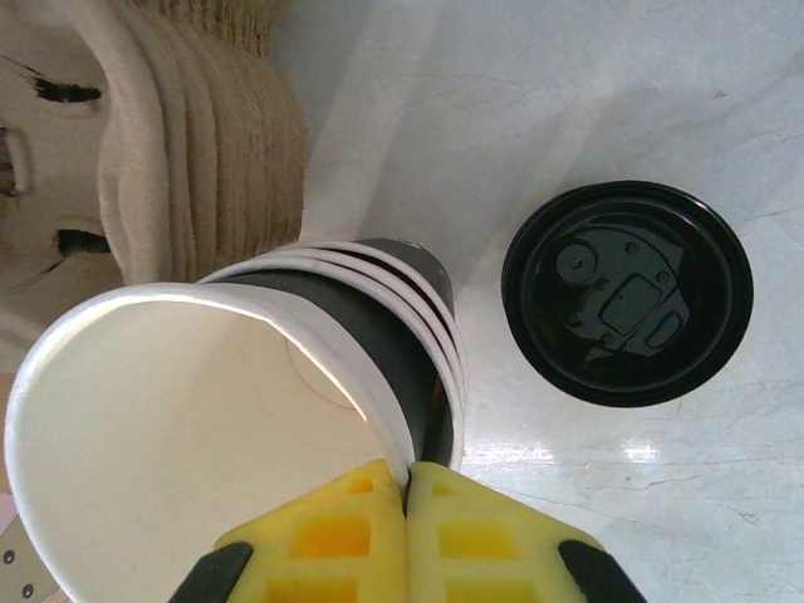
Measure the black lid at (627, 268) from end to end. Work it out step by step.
Physical span: about 9.0 cm
Endpoints: (627, 181), (627, 406)
Span in pixels = 406 - 181 = 225 px
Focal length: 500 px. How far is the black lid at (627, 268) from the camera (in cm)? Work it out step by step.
Depth = focal length * physical span / span in pixels = 500 * 9.0 / 225 = 20.0 cm
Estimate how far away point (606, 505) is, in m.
0.276
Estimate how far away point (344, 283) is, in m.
0.114
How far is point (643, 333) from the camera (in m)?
0.210
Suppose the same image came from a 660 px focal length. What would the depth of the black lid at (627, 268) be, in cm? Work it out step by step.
Depth = focal length * physical span / span in pixels = 660 * 9.0 / 225 = 26.4 cm
